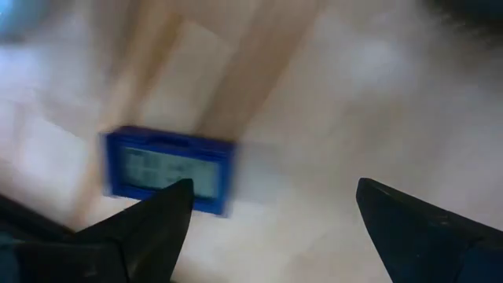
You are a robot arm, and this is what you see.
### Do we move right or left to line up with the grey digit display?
Left

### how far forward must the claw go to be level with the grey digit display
1.3 cm

